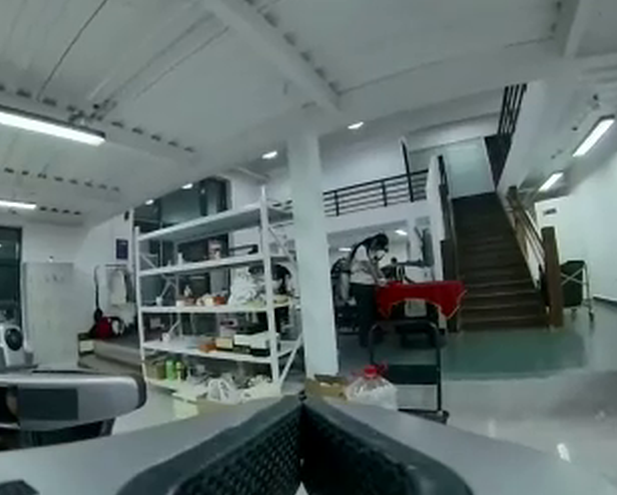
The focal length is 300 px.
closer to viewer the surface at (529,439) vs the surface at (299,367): the surface at (529,439)
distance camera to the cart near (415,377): 197cm
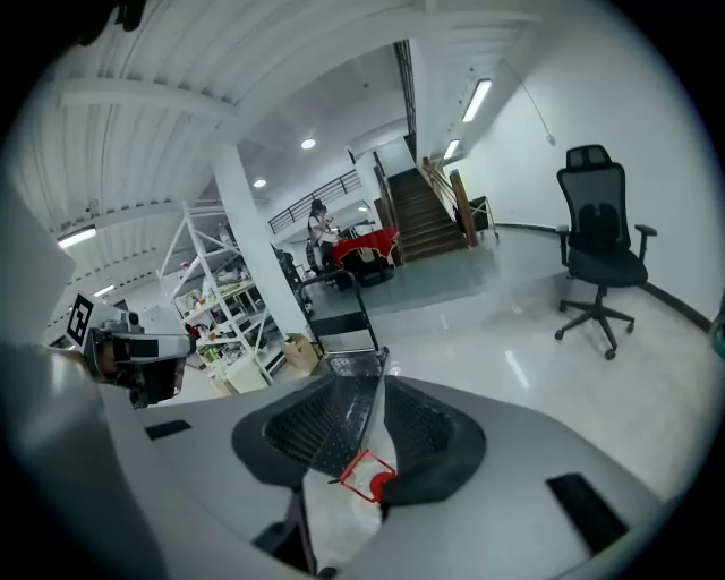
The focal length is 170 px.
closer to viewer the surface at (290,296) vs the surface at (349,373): the surface at (349,373)
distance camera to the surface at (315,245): 281cm
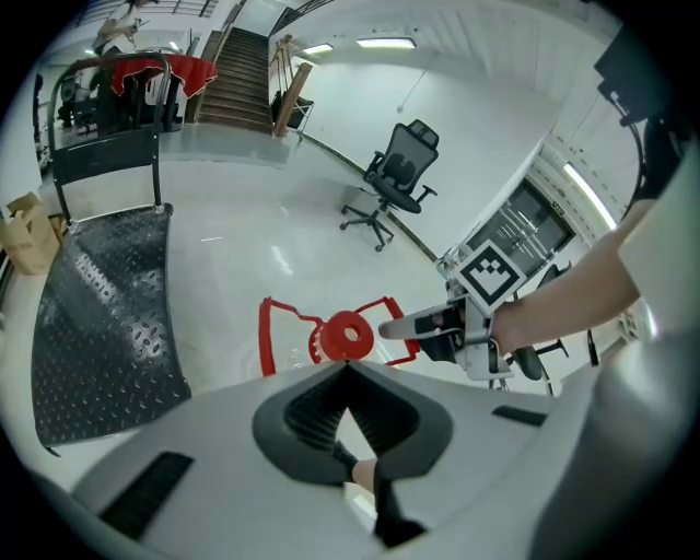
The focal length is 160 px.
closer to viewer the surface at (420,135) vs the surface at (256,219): the surface at (256,219)
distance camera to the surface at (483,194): 153cm
